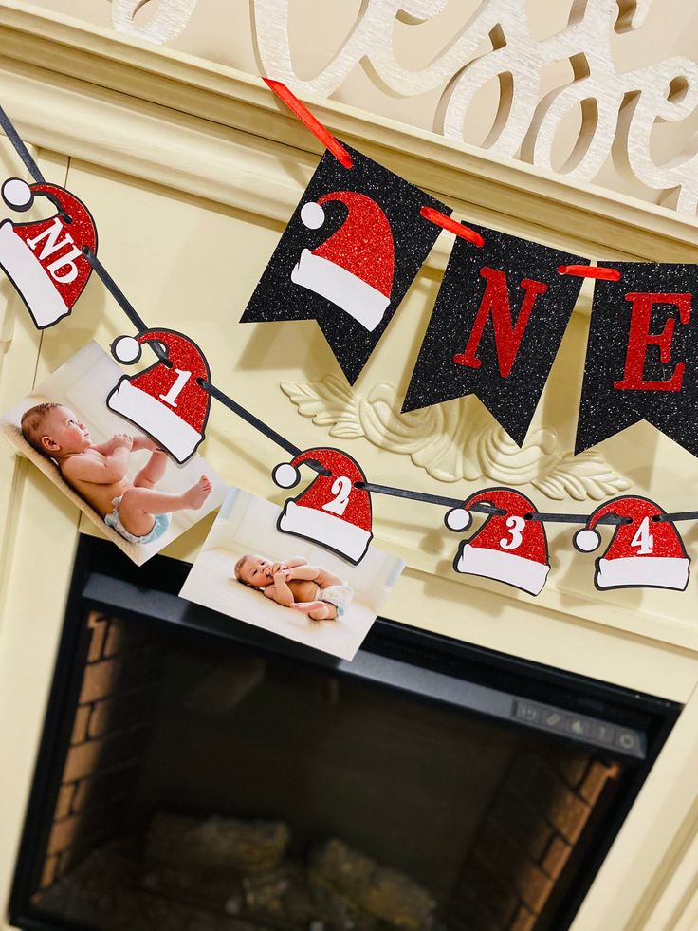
Q: From where the camera sits, does the black banner flag seen at column 348, row 255 lie nearer than the baby photo print seen at column 288, row 579?
A: Yes
Q: distance camera the santa hat cutout seen at column 350, row 258
Measure in cm. A rough figure will do.
A: Around 76 centimetres
Q: Distance of the surface at column 247, row 210 from the lens, in cm? A rough figure will do.
A: Around 80 centimetres
Q: How far away does the red glitter letter seen at column 500, row 321 sit from the point where this was shot, in cm? A rough figure will do.
A: Around 78 centimetres
